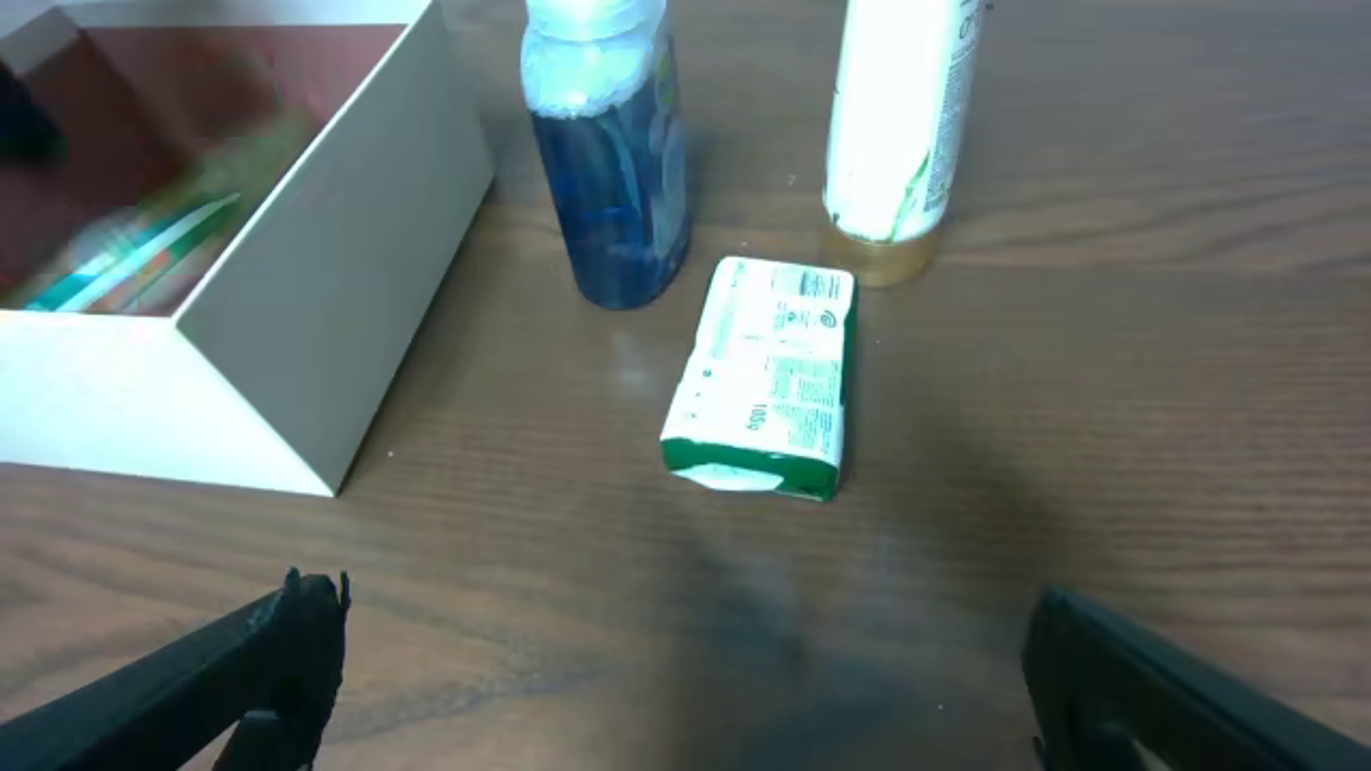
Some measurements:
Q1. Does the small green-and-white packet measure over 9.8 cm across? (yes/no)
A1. No

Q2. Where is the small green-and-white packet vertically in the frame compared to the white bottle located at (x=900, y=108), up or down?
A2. Down

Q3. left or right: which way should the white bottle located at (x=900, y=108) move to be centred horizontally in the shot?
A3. Left

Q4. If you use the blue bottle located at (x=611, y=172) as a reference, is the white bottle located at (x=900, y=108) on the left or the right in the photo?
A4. Right

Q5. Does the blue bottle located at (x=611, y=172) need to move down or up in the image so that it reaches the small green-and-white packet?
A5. Down

